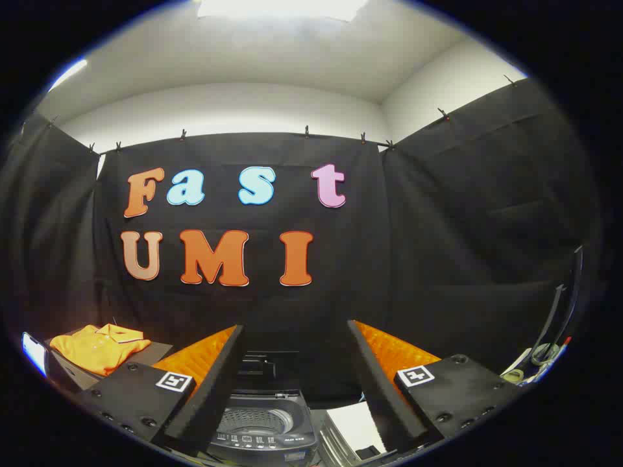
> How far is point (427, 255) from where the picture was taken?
1.037 meters
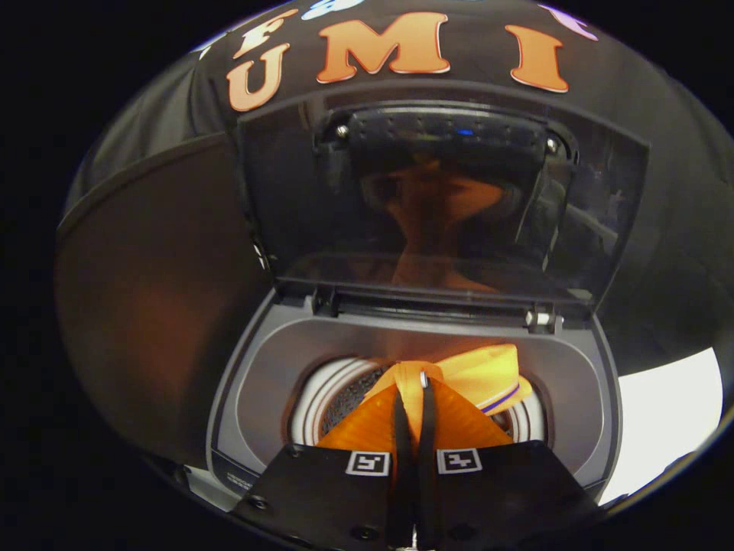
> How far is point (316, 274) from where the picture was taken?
0.286 meters
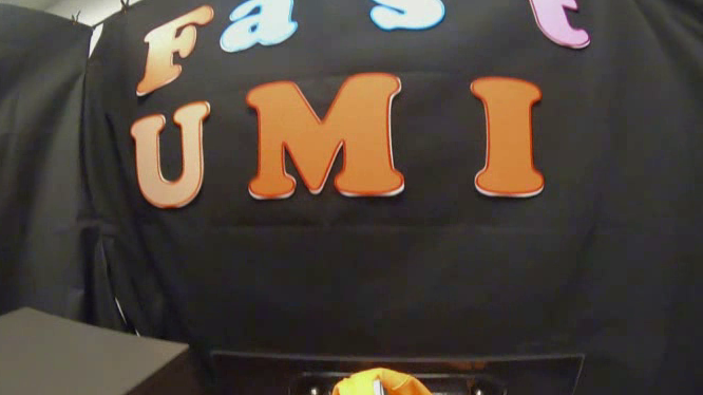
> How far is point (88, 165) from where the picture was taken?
0.911 meters
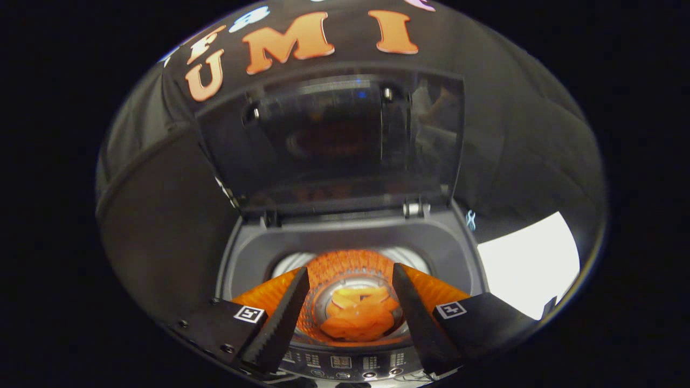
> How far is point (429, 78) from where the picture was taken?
0.163 meters
